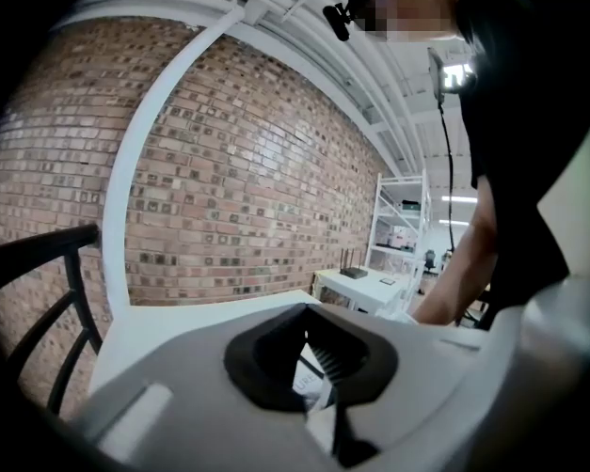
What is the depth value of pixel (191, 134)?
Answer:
51.7 centimeters.
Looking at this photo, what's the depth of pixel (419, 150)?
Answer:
141.9 centimeters.
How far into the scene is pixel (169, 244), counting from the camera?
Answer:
54.5 centimeters.
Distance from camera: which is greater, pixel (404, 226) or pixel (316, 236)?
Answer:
Pixel (404, 226).
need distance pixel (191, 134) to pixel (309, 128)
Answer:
79.8 centimeters.
